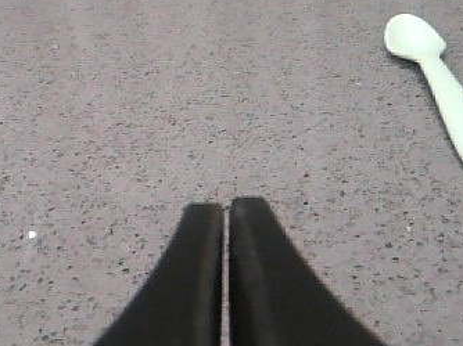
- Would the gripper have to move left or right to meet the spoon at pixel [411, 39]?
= right
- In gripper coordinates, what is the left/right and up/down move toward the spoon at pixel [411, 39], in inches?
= right by 4.6 and down by 2.3
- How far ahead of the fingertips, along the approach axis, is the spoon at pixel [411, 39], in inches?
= 11.0
